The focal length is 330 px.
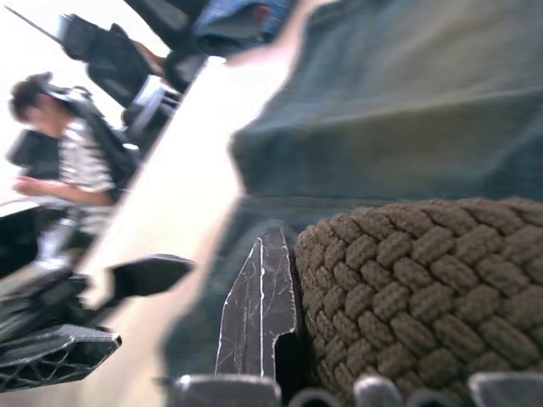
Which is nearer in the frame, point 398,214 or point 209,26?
point 398,214

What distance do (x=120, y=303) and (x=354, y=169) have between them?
18.2 centimetres

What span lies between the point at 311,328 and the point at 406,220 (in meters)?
0.027

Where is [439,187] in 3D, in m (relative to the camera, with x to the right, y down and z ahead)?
(0.081, -0.006, 0.160)

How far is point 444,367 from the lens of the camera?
5.7 cm

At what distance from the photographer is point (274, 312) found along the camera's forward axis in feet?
0.200

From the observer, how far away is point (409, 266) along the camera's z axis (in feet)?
0.198

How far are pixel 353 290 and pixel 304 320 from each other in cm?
1.1

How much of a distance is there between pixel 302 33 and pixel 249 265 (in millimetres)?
334

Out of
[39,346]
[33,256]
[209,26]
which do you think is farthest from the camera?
[209,26]

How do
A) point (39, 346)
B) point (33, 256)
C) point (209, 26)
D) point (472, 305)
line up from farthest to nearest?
point (209, 26)
point (33, 256)
point (39, 346)
point (472, 305)

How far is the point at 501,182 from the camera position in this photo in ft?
0.439

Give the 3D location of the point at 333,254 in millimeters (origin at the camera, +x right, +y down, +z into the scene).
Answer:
(13, 11, 68)

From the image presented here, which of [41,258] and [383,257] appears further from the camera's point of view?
[41,258]

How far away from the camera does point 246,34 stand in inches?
18.11

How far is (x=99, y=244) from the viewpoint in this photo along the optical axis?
1.866 feet

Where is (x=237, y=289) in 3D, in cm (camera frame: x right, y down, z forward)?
(-0.7, 1.9, 7.2)

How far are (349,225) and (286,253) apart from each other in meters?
0.015

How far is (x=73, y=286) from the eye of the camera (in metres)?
0.207

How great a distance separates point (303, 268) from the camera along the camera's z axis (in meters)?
0.073

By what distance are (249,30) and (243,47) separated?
0.095ft

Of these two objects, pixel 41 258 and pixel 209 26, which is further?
pixel 209 26

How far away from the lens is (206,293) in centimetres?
26.1
